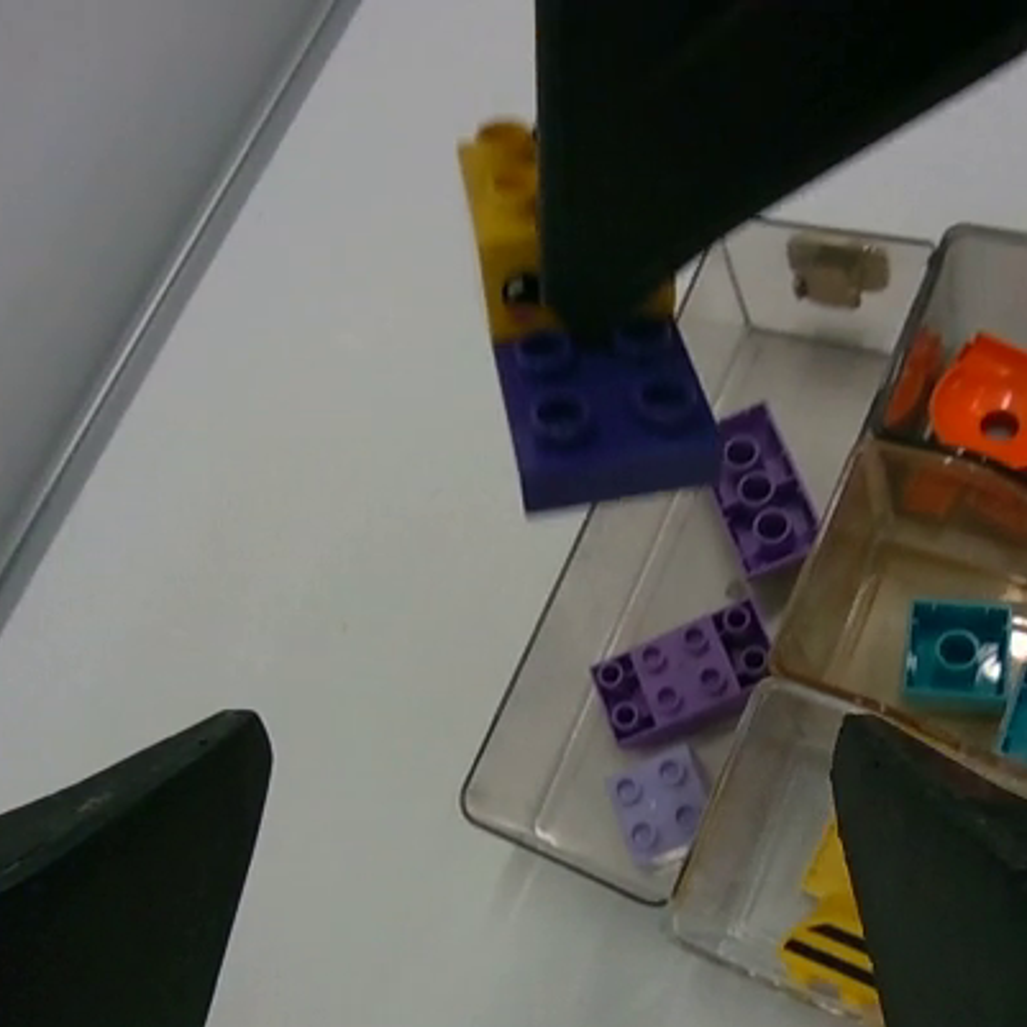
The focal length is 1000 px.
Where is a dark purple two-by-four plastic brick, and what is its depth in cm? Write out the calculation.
Position in the image: (767, 510)
Opposite edges: (720, 507), (796, 475)
Apparent size = √((796 - 720)² + (507 - 475)²) = 82 px
Actual size ≈ 2.9 cm
Depth = focal length × actual size / apparent size = 1000 × 2.9 / 82 = 35.4 cm
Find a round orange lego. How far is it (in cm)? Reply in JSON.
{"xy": [1005, 408], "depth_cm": 34.8}
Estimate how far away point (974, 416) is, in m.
0.35
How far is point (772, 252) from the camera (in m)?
0.36
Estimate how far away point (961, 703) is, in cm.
31.2
